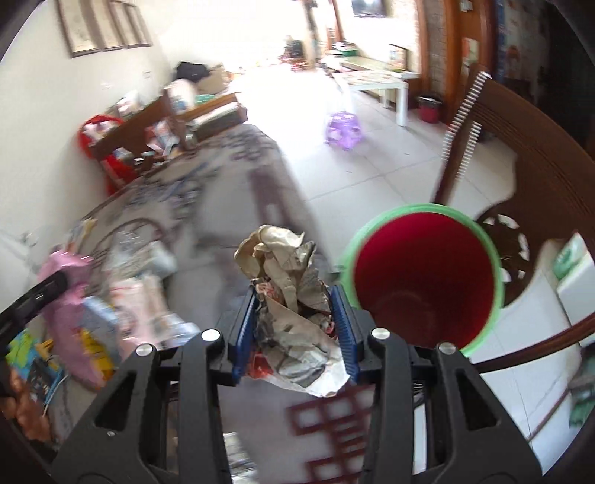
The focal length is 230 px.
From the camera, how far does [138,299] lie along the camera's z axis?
0.231 metres

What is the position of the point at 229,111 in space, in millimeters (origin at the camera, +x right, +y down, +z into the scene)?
(-596, -1098, 1794)

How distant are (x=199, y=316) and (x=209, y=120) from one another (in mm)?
2003

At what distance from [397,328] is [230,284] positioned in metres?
0.339

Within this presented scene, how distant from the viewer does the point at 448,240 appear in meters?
0.324

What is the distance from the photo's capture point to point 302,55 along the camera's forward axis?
3661mm

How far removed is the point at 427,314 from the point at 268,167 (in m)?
0.456

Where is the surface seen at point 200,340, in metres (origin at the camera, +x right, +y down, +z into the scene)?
(-0.033, 0.037, 0.069)

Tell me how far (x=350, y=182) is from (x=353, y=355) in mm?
1470

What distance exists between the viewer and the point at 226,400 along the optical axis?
206mm

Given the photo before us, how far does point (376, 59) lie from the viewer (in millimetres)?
2256

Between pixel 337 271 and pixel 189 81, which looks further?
pixel 189 81

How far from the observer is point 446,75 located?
52.79 inches

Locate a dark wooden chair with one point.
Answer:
[528,156]

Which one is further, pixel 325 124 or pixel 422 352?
pixel 325 124

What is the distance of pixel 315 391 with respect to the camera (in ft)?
0.302

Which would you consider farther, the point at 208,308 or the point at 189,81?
the point at 189,81

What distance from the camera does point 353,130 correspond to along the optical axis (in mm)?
1681
